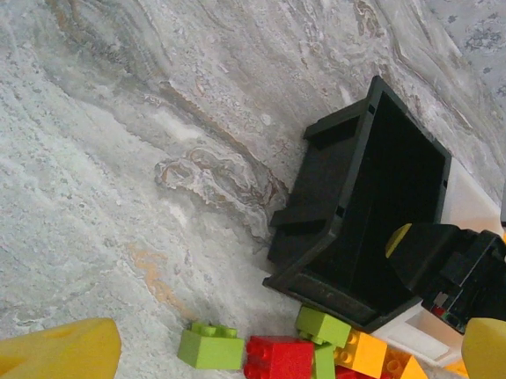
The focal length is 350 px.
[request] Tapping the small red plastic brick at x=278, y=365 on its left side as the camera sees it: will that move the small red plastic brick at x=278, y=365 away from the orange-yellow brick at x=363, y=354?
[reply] no
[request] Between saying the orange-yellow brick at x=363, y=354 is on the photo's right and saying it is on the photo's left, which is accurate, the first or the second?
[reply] the first
